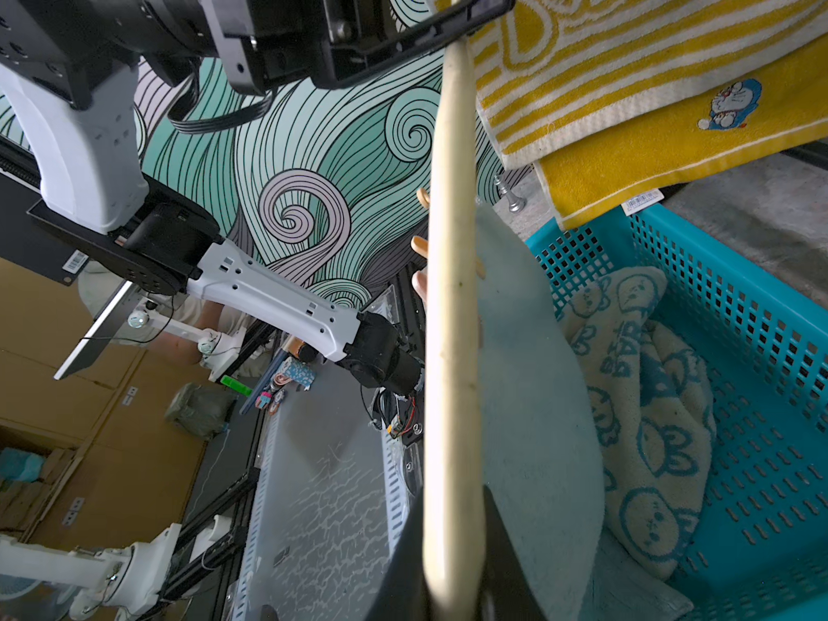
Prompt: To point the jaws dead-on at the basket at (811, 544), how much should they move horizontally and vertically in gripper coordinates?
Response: Right by 25.1cm, down by 15.7cm

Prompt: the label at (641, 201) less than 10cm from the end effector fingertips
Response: No

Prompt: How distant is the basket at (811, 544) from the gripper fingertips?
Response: roughly 30.8cm

